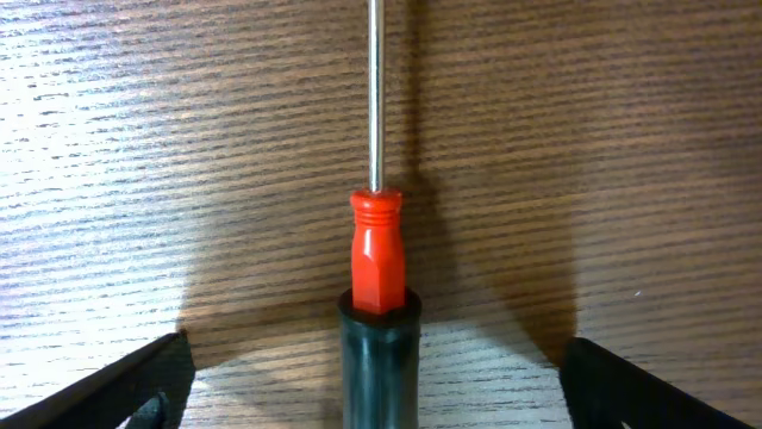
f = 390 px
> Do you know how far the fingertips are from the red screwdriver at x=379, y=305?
Estimated at 0.024 m.
